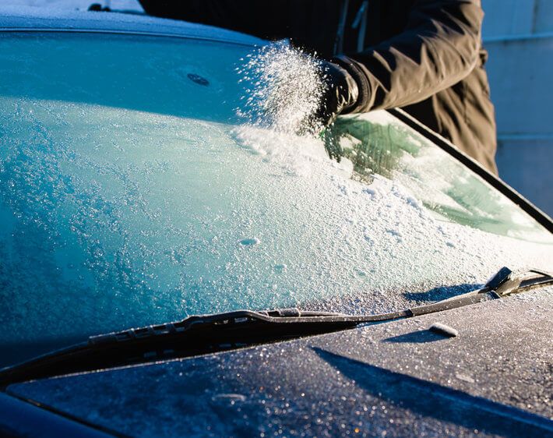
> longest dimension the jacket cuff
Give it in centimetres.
10 centimeters.
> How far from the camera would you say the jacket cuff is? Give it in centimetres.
192 centimeters.
